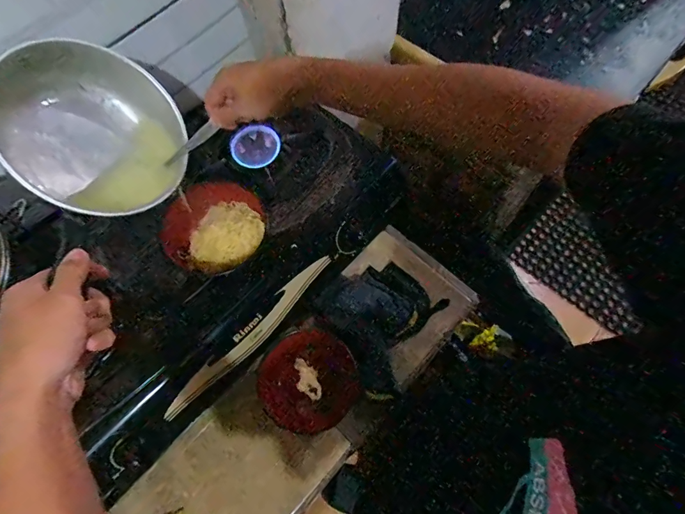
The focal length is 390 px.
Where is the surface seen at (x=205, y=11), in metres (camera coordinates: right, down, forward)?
(-0.232, -0.415, 0.657)

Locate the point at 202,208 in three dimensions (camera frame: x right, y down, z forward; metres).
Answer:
(-0.219, -0.076, 0.605)

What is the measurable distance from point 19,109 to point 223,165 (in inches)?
10.34

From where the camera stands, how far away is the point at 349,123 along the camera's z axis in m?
0.633

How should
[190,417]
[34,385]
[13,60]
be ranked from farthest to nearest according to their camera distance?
[190,417] > [13,60] > [34,385]

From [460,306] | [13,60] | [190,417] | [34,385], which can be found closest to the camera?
[34,385]

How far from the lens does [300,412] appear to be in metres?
0.598

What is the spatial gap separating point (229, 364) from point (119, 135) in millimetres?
348

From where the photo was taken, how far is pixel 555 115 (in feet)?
1.503

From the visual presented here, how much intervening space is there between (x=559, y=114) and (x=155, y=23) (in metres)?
0.640

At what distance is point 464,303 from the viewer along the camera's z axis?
0.650 m

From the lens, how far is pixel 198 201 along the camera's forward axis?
0.607 m

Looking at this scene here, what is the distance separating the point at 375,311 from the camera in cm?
66.0

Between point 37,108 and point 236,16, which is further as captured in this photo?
point 236,16

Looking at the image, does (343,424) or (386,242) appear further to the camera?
(386,242)

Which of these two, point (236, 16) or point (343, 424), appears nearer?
point (343, 424)

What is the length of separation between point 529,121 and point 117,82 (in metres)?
0.523

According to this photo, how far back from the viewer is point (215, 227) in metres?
0.547

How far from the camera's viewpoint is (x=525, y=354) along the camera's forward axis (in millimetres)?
567

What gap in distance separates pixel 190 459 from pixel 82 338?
399 mm

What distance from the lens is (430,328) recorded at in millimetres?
640

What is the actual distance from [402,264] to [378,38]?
1.653 ft

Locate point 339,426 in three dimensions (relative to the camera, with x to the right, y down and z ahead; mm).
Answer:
(-4, 262, 600)
